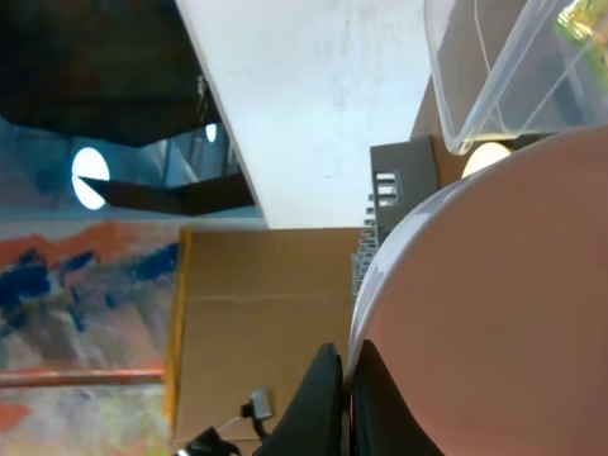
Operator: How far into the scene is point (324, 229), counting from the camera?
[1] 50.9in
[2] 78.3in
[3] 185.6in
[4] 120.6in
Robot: [1]
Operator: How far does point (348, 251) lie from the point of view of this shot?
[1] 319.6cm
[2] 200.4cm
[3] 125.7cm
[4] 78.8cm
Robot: [3]
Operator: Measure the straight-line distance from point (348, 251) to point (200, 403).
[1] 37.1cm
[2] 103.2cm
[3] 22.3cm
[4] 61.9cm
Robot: [4]
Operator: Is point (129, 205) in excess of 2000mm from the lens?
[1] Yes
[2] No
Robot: [2]
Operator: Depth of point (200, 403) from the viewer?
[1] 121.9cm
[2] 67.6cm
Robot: [1]
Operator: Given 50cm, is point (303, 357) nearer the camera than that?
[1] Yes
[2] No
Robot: [2]
